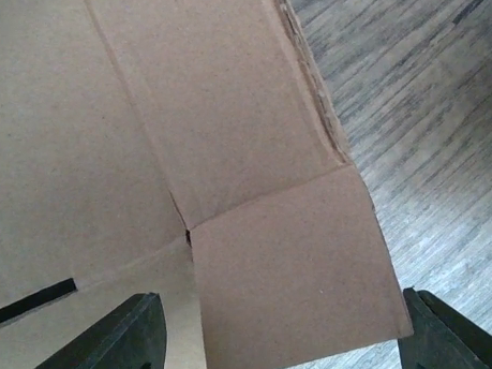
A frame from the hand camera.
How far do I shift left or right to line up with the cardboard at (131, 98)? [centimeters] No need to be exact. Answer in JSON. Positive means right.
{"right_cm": -4}
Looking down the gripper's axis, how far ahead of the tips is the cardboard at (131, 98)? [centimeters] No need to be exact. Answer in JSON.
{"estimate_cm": 5}
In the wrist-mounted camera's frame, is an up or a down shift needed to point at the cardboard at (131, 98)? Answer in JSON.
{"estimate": "up"}
